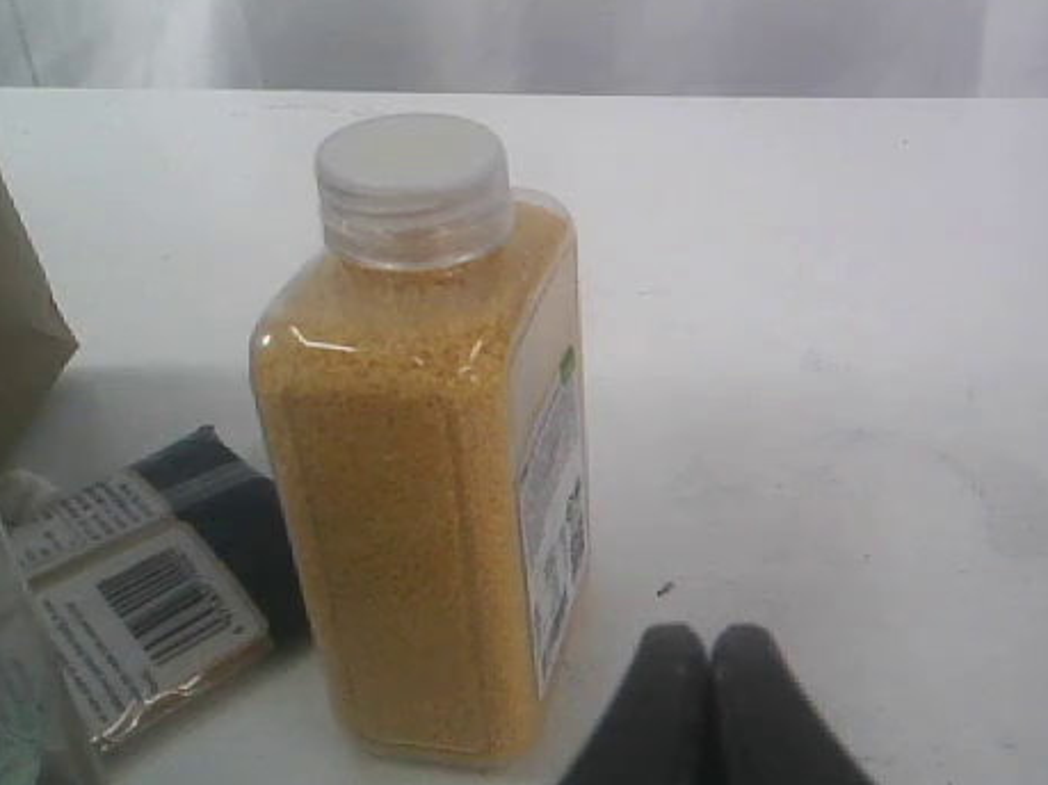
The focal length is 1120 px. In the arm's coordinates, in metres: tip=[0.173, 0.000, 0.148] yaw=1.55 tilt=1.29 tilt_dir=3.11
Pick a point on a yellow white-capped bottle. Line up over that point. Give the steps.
Yellow white-capped bottle: pixel (430, 466)
Spot straight below the gripper: below the image
Offset right in the image ≈ -0.052 m
Offset up in the image ≈ 0.111 m
Image right, in the arm's axes = (cos(yaw), sin(yaw)) = (cos(1.55), sin(1.55)) = (0.021, 1.000)
Image up, in the arm's axes = (-sin(yaw), cos(yaw)) = (-1.000, 0.021)
Move = offset right · image right + offset up · image up = -0.052 · (0.021, 1.000) + 0.111 · (-1.000, 0.021) = (-0.112, -0.050) m
Goal = tip + move = (0.173, 0.000) + (-0.112, -0.050) = (0.061, -0.050) m
Distance to move = √((-0.112)² + (-0.050)²) = 0.123 m
Already lined up (within 0.02 m)? 0.123 ≥ 0.02, so no
